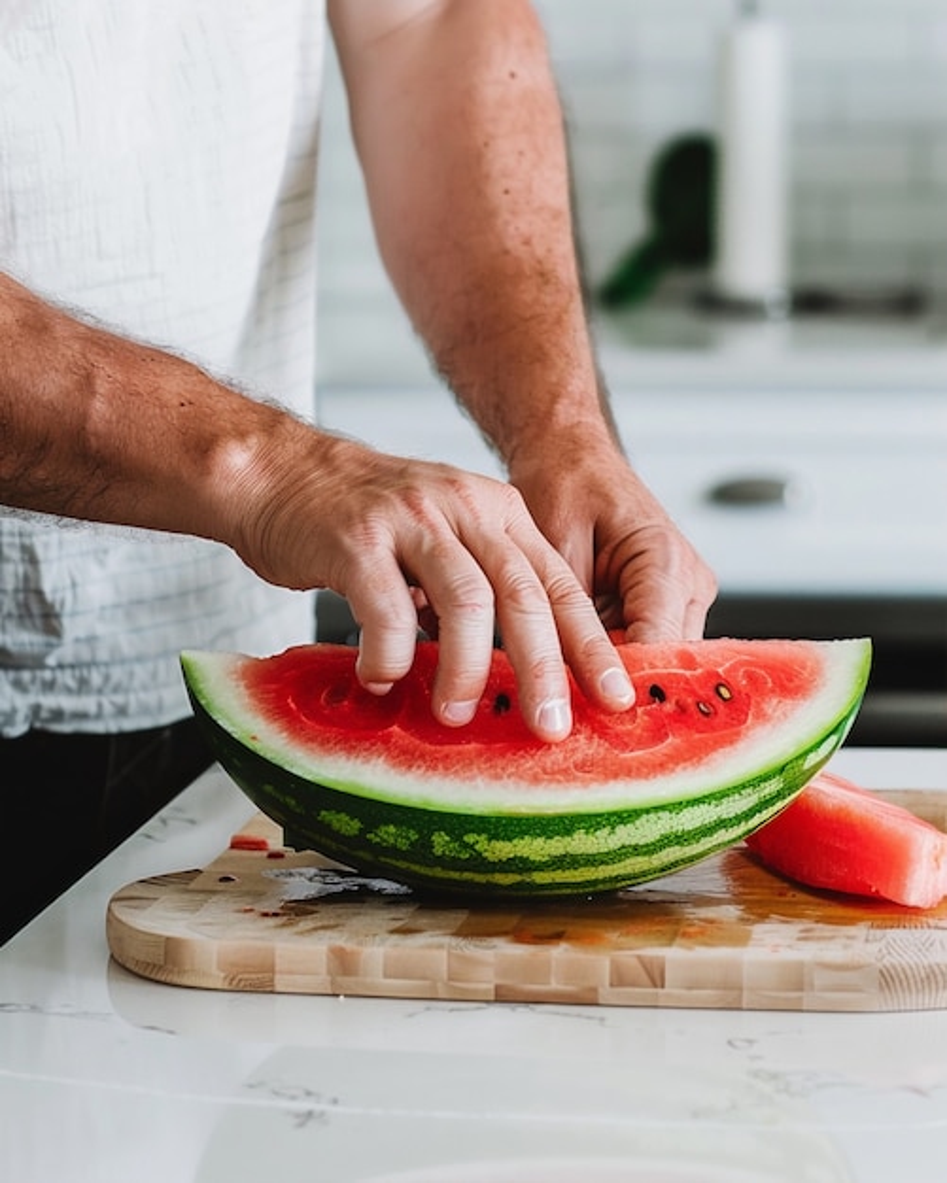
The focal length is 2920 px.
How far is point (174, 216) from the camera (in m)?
1.661
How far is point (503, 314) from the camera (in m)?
1.726
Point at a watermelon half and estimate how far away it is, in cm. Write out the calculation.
Pixel: (522, 781)
Edge pixels: (227, 770), (840, 741)
Apparent size = sqrt((840 - 227)^2 + (770 - 741)^2) = 614 px
True size ≈ 27.0 cm
Depth = focal length * true size / apparent size = 2920 * 27.0 / 614 = 128.4 cm
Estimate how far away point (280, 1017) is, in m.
1.202
